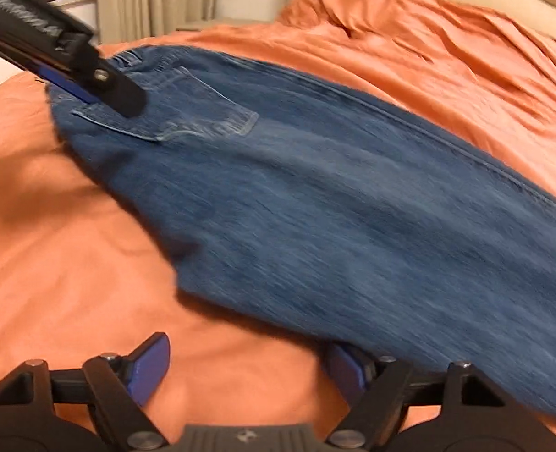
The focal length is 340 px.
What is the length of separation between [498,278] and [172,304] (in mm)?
190

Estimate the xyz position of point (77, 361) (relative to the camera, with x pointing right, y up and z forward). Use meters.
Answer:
(-0.091, -0.061, 0.127)

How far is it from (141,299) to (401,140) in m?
0.27

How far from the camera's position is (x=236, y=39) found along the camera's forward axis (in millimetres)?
507

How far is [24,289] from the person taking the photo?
0.15 metres

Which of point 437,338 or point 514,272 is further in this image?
point 514,272

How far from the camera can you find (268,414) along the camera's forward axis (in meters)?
0.12

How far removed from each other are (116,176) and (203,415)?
0.16m

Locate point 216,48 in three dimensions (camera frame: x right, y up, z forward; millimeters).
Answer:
(-98, 307, 524)

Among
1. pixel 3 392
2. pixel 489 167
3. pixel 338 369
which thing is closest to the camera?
pixel 3 392

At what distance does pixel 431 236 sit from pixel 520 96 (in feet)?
2.29

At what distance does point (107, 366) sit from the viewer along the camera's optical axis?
79mm

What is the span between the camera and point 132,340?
0.14 metres

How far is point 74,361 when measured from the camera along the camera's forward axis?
0.417 feet

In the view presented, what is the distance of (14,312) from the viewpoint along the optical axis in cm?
13.5

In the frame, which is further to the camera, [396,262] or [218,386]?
[396,262]

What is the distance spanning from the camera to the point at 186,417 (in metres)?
0.12

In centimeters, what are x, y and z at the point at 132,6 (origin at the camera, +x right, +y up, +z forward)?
(-55.7, 91.3, 108.8)

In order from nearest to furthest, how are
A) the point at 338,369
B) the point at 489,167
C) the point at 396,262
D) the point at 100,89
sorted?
the point at 338,369
the point at 100,89
the point at 396,262
the point at 489,167

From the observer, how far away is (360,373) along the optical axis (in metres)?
0.09

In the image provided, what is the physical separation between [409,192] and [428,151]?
10.2 centimetres

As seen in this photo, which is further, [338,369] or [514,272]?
[514,272]

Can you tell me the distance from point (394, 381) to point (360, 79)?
1.364ft
